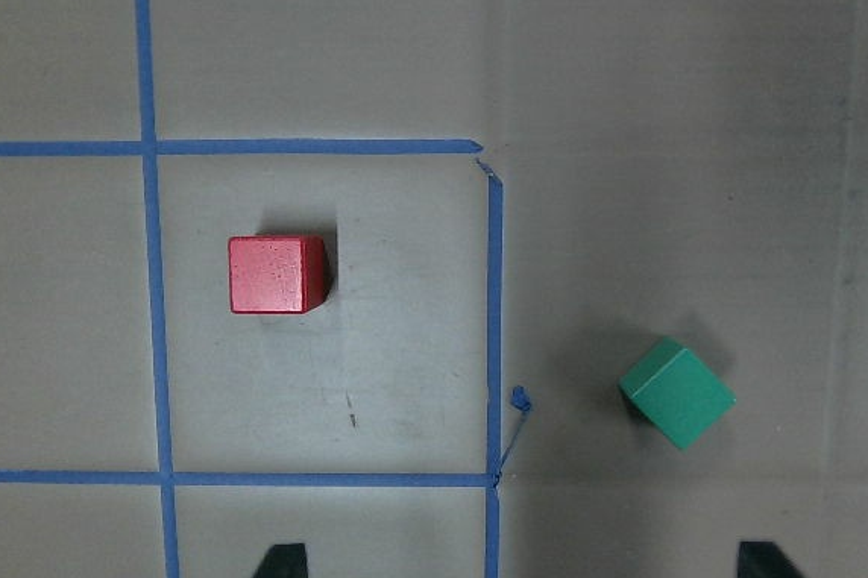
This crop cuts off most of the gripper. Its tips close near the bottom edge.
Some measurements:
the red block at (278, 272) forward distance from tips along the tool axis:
11 inches
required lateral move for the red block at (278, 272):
left
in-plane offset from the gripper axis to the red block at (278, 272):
5 inches left, then 2 inches up
